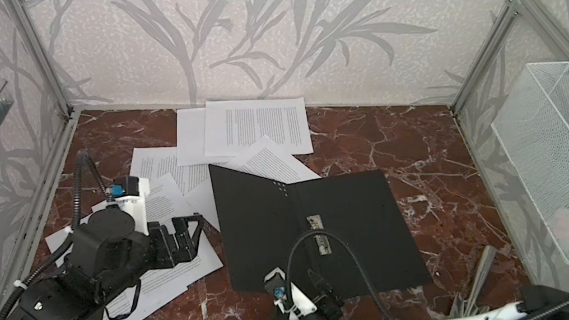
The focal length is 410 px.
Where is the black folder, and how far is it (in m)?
(348, 228), 0.996 m
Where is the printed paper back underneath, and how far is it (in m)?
(191, 124), 1.189 m
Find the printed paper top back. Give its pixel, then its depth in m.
(232, 126), 1.191 m
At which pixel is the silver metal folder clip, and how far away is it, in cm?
(314, 220), 99.5 cm
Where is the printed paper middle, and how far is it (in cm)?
(148, 164), 110.5 cm
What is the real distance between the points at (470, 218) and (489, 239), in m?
0.060
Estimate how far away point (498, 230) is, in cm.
98.7
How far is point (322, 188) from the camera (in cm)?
106.1
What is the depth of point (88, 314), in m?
0.480
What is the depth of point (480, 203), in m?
1.036
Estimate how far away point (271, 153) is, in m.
1.123
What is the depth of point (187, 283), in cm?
90.4
